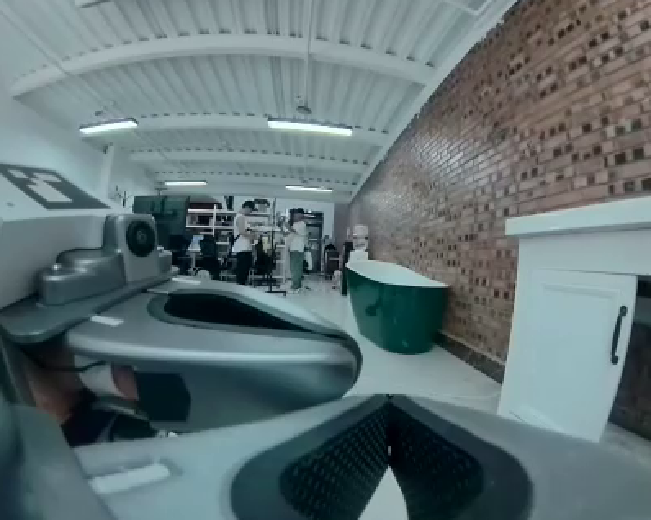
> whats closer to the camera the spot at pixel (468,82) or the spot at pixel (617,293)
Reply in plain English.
The closer one is the spot at pixel (617,293).
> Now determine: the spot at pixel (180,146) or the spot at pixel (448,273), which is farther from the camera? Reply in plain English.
It would be the spot at pixel (180,146).
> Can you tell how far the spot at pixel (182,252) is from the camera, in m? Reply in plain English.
Approximately 4.48 metres.
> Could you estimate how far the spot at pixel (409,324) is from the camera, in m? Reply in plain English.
Depth: 1.66 metres.
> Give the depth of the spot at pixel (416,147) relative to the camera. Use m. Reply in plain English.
It's 2.51 metres away.
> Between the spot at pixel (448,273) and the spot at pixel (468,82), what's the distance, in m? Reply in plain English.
~1.57 metres
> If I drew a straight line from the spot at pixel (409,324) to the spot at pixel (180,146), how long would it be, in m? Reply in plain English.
Roughly 5.55 metres in a straight line.
